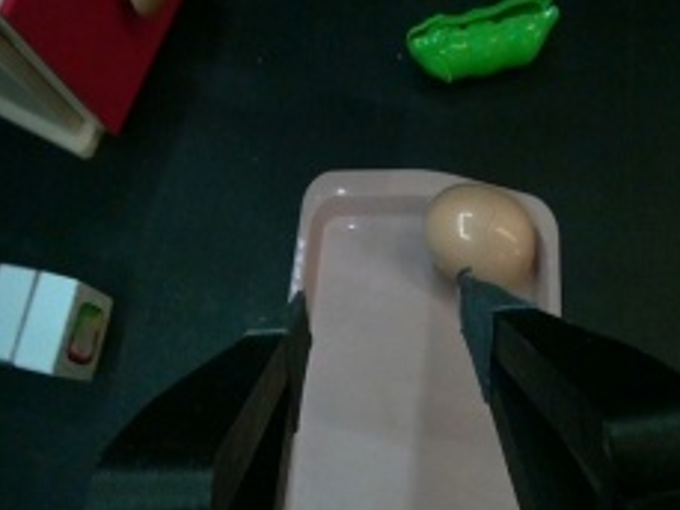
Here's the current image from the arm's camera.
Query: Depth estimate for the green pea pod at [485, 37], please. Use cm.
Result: about 28.8 cm
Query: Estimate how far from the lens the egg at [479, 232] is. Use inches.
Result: about 9.5 in
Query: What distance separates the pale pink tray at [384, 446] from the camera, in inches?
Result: about 9.9 in
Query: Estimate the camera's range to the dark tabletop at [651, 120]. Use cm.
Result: about 29.7 cm
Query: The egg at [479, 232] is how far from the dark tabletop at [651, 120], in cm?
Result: about 14.8 cm
